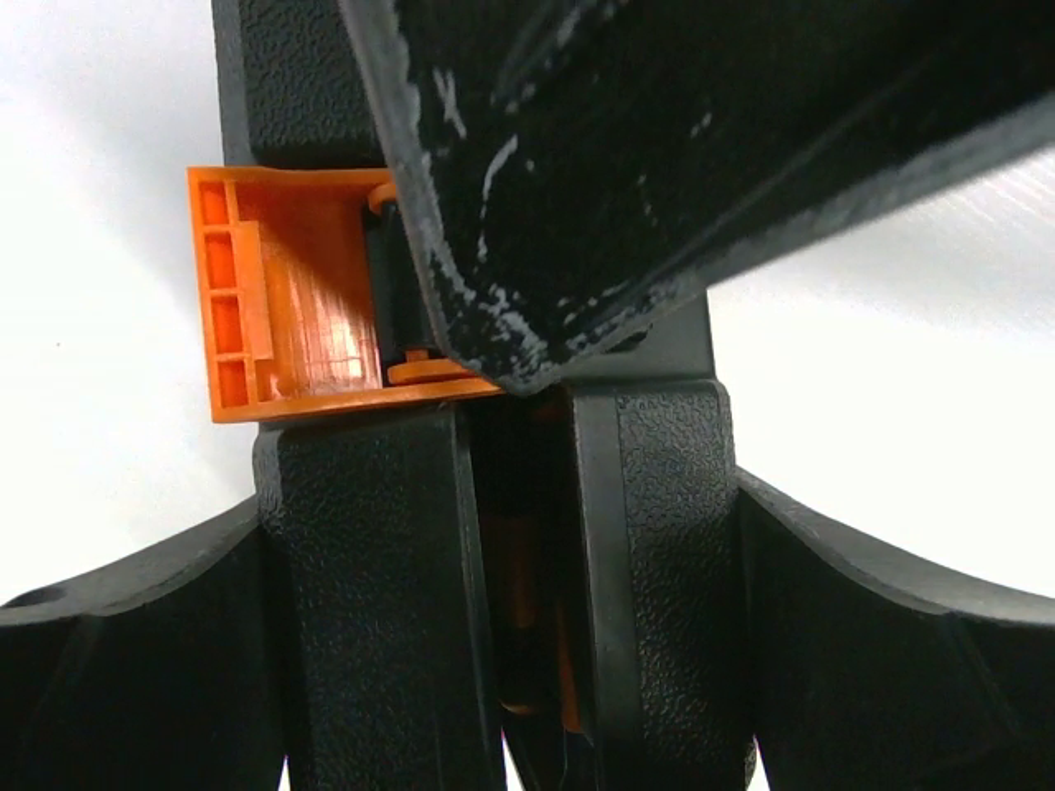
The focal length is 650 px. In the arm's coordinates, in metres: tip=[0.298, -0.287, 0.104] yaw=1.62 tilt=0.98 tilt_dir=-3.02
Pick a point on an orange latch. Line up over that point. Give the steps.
Orange latch: at (289, 305)
Where the gripper would land: (525, 477)
Gap right in the picture ≈ -0.031 m
Gap up in the picture ≈ 0.028 m
Picture right, in the arm's axes = (cos(yaw), sin(yaw)) = (cos(1.62), sin(1.62)) = (-0.049, 0.999)
Picture up, in the arm's axes = (-sin(yaw), cos(yaw)) = (-0.999, -0.049)
Move = gap right × picture right + gap up × picture up = -0.031 × (-0.049, 0.999) + 0.028 × (-0.999, -0.049) = (-0.026, -0.032) m
New position = tip + move = (0.298, -0.287) + (-0.026, -0.032) = (0.272, -0.319) m
Length of the move = √((-0.026)² + (-0.032)²) = 0.041 m
Lined up before moving (within 0.02 m)? 0.041 ≥ 0.02, so no
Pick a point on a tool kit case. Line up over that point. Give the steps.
Tool kit case: at (355, 594)
Where the gripper would land: (525, 477)
Gap right in the picture ≈ -0.022 m
Gap up in the picture ≈ -0.018 m
Picture right, in the arm's axes = (cos(yaw), sin(yaw)) = (cos(1.62), sin(1.62)) = (-0.049, 0.999)
Picture up, in the arm's axes = (-sin(yaw), cos(yaw)) = (-0.999, -0.049)
Move = gap right × picture right + gap up × picture up = -0.022 × (-0.049, 0.999) + (-0.018) × (-0.999, -0.049) = (0.019, -0.021) m
New position = tip + move = (0.298, -0.287) + (0.019, -0.021) = (0.317, -0.308) m
Length of the move = √(0.019² + (-0.021)²) = 0.028 m
Lined up before moving (within 0.02 m)? 0.028 ≥ 0.02, so no
